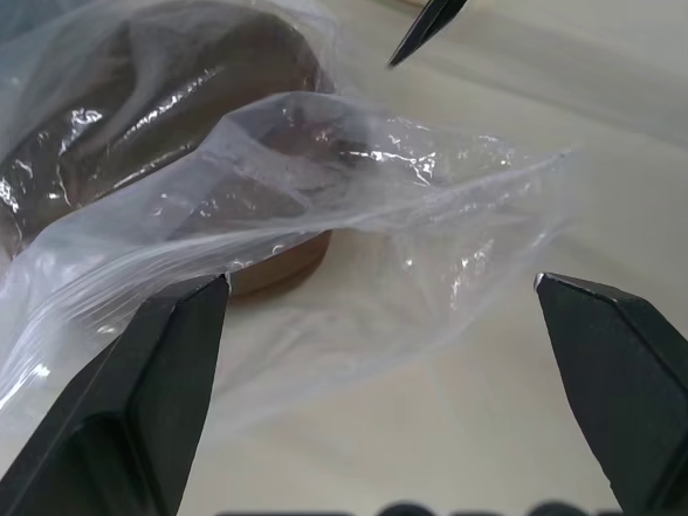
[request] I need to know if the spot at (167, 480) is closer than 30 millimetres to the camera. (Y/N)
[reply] N.
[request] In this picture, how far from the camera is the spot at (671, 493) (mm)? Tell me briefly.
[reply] The spot at (671, 493) sits 64 millimetres from the camera.
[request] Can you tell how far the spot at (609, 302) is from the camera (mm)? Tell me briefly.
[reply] The z-distance from the camera to the spot at (609, 302) is 78 millimetres.
